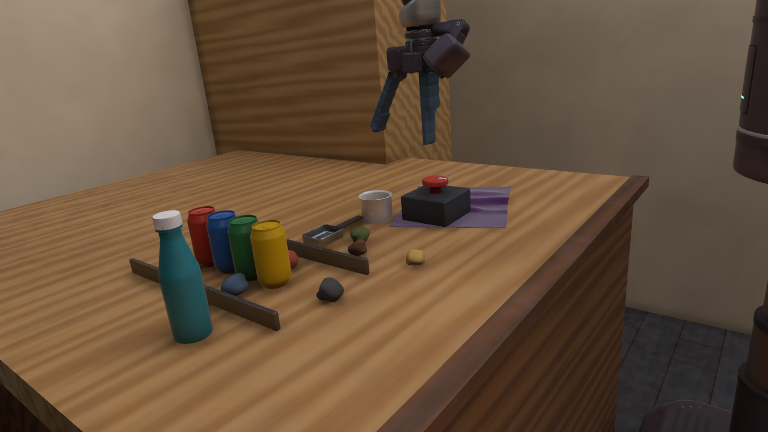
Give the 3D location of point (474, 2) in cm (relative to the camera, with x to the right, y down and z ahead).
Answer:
(39.0, -92.0, 220.1)

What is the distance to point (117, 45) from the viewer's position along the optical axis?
177.3 centimetres

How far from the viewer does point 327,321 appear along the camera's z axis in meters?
0.726

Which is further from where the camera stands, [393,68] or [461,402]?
[393,68]

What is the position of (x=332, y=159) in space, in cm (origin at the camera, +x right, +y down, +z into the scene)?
(-17.6, -19.3, 174.0)

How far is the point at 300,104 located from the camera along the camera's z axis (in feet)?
5.762

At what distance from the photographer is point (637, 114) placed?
1949mm

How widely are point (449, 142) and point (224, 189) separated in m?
0.843

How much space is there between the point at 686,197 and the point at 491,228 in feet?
4.305

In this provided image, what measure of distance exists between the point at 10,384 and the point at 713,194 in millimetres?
2111

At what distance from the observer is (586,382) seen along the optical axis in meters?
1.148

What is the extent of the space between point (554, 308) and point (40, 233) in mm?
1171

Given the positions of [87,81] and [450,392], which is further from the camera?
[87,81]

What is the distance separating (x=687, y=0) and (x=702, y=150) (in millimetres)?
525

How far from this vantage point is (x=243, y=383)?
1.987 ft

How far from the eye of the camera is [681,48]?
5.902 feet

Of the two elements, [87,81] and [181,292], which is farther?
[87,81]

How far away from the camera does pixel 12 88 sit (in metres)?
1.550

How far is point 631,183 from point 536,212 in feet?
0.971

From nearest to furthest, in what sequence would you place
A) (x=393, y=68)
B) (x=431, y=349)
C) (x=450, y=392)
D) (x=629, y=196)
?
(x=450, y=392) < (x=431, y=349) < (x=393, y=68) < (x=629, y=196)

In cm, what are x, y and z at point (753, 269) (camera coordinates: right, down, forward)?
(135.6, 19.6, 187.3)

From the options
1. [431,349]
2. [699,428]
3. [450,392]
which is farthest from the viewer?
[699,428]

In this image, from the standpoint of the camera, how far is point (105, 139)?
1.785m
